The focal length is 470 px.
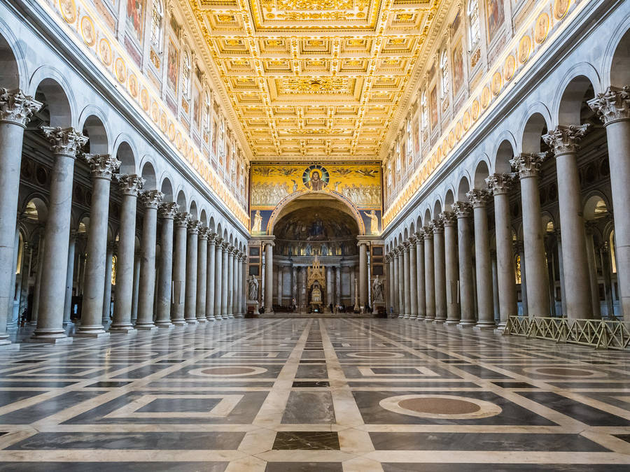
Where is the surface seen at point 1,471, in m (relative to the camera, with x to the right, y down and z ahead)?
(-1.77, 1.34, 2.68)

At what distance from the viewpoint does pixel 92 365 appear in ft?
25.1

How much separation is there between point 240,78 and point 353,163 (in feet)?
59.0

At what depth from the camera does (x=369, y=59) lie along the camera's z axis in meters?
28.5

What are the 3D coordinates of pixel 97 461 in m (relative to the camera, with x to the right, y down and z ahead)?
(-1.32, 1.37, 2.88)

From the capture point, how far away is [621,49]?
10.6 metres

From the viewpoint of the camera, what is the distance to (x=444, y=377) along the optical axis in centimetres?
615

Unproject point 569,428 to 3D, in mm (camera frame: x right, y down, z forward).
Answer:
(1949, 1474, 3625)

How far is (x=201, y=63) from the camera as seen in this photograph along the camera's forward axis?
90.5 ft

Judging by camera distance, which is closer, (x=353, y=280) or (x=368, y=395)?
(x=368, y=395)

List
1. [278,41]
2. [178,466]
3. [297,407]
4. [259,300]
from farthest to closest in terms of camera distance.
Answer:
1. [259,300]
2. [278,41]
3. [297,407]
4. [178,466]

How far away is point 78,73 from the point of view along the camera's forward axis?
44.0 feet

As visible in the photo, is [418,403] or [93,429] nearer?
[93,429]

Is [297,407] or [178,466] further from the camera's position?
[297,407]

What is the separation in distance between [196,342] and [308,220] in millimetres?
45178

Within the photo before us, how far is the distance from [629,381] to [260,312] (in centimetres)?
4010

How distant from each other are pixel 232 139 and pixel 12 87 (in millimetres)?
27218

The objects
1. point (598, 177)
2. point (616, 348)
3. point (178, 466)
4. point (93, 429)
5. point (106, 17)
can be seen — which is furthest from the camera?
point (598, 177)

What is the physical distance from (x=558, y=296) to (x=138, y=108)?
2779 centimetres

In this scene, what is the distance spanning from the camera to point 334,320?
33.8 metres

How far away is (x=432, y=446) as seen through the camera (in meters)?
3.16

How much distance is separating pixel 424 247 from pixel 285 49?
47.2 feet

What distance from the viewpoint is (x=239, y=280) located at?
4316 centimetres
